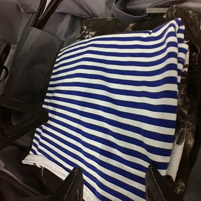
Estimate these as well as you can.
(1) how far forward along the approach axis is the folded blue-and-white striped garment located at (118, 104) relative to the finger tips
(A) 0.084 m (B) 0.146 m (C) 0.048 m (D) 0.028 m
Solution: (C) 0.048 m
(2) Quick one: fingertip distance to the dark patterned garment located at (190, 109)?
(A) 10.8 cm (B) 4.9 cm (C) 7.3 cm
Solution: (C) 7.3 cm
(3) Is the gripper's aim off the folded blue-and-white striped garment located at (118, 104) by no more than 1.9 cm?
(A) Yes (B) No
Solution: (B) No
